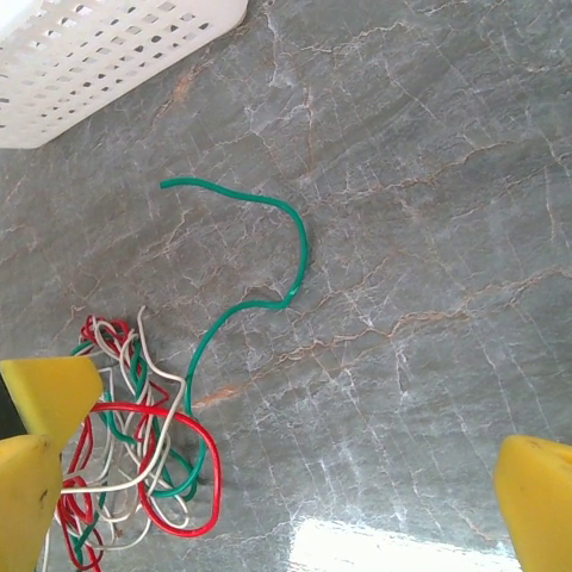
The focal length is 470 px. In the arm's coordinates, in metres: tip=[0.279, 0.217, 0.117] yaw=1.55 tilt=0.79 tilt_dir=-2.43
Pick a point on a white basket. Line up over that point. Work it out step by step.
White basket: pixel (38, 64)
Spot straight below the gripper: (425, 397)
Gap right in the picture ~ -0.149 m
Gap up in the picture ~ 0.147 m
Picture right, in the arm's axes = (cos(yaw), sin(yaw)) = (cos(1.55), sin(1.55)) = (0.021, 1.000)
Picture up, in the arm's axes = (-sin(yaw), cos(yaw)) = (-1.000, 0.021)
Move = gap right * picture right + gap up * picture up = -0.149 * (0.021, 1.000) + 0.147 * (-1.000, 0.021) = (-0.150, -0.146) m
New position = tip + move = (0.279, 0.217) + (-0.150, -0.146) = (0.129, 0.071) m
Length of the move = sqrt((-0.150)**2 + (-0.146)**2) = 0.209 m
Lined up already (within 0.02 m)? 0.209 >= 0.02, so no
